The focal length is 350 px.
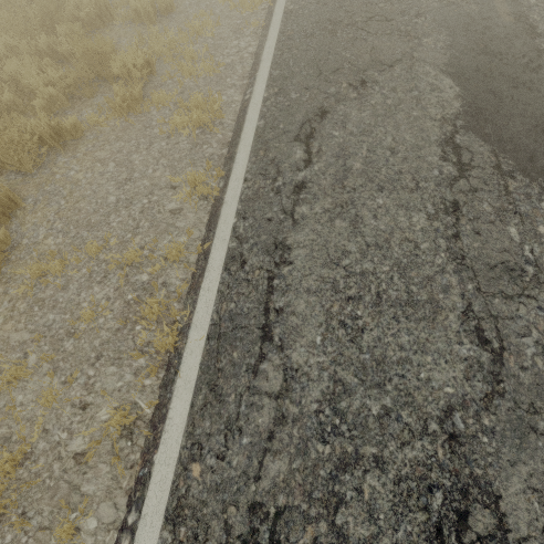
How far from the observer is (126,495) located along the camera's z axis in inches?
107

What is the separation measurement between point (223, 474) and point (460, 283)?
2.45 metres

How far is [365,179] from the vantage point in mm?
3792

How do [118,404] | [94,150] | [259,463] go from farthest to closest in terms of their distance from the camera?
[94,150] → [118,404] → [259,463]

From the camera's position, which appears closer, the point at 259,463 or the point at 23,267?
the point at 259,463

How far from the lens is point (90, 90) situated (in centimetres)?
541

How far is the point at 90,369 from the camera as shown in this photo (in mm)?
3297

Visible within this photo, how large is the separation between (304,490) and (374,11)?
6.77 m

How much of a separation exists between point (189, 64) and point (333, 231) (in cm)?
386

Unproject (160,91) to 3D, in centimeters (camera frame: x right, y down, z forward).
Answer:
(-156, -257, 513)

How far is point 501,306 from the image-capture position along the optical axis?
9.38ft

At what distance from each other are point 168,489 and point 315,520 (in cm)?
105

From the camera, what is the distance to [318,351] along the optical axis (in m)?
2.91

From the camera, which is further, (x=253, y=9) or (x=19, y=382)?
(x=253, y=9)

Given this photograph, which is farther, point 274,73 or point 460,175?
point 274,73

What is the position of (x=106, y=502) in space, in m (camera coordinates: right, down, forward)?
(-1.19, 1.68, 2.71)

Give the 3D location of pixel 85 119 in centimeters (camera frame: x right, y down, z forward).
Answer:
(-262, -216, 522)

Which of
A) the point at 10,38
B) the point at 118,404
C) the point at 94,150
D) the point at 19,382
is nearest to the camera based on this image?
the point at 118,404

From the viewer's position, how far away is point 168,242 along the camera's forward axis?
154 inches

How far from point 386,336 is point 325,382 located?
0.63 meters

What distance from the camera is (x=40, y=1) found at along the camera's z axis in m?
6.16

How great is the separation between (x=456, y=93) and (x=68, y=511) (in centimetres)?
581

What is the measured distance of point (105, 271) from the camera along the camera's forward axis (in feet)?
12.6
